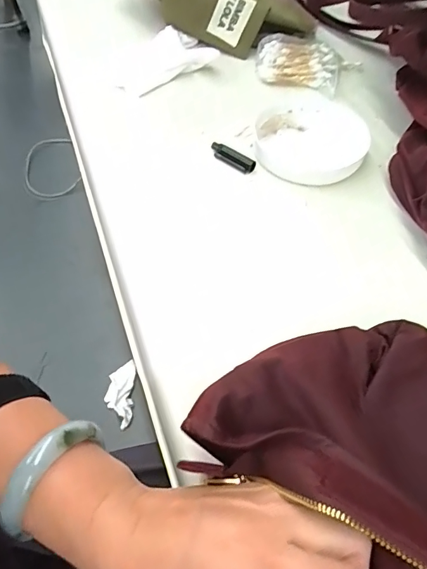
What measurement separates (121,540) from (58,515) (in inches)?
1.37

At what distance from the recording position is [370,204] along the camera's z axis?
400 millimetres

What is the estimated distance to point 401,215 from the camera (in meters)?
0.392

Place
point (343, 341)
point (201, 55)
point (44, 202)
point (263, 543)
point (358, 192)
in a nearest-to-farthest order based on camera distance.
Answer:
point (263, 543) → point (343, 341) → point (358, 192) → point (201, 55) → point (44, 202)

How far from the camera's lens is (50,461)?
8.51 inches

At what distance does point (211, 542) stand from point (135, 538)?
0.039 metres

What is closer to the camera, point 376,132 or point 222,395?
point 222,395

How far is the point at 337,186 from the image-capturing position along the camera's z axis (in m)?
0.410

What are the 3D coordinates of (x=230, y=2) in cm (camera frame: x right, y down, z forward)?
(1.9, -32.5, 50.1)

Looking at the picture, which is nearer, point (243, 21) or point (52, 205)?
point (243, 21)

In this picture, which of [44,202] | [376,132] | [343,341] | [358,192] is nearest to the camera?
[343,341]

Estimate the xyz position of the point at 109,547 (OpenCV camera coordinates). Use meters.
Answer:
(-0.048, 0.122, 0.202)

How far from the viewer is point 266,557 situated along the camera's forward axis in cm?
17.3

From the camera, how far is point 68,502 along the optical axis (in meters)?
0.212

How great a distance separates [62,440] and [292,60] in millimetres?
469

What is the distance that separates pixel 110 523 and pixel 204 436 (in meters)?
0.059

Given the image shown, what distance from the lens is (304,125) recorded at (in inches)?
17.84

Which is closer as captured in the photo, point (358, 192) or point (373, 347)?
point (373, 347)

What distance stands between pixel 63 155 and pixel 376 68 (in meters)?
1.270

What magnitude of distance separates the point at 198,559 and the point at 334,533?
59 mm

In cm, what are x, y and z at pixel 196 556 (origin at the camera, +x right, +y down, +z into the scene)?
(-0.7, 11.4, 18.3)

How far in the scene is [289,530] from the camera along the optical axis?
186mm

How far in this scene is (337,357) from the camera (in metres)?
0.269
